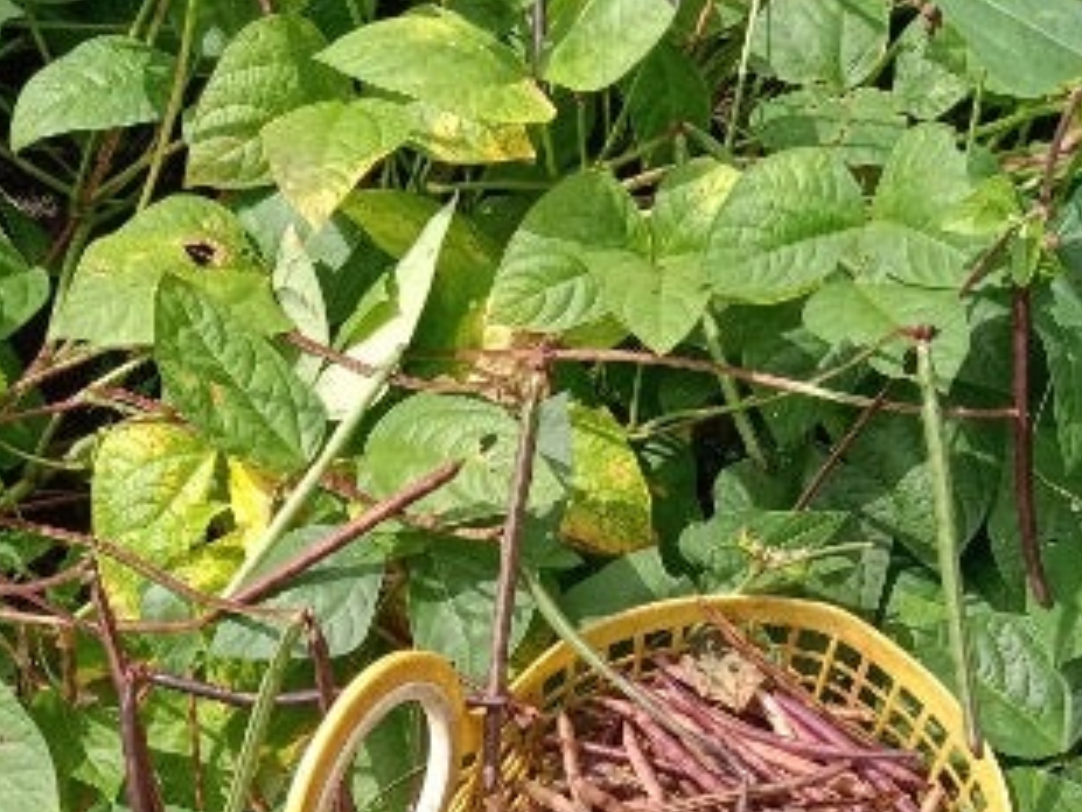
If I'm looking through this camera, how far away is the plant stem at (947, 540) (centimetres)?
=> Its depth is about 138.4 centimetres.
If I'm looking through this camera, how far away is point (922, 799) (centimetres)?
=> Its depth is about 146.1 centimetres.
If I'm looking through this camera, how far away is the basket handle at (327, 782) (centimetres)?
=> Its depth is about 131.8 centimetres.
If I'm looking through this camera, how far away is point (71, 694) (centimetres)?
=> Its depth is about 148.0 centimetres.
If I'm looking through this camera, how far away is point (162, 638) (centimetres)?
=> Its depth is about 146.1 centimetres.
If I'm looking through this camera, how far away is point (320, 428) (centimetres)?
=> Its depth is about 142.4 centimetres.
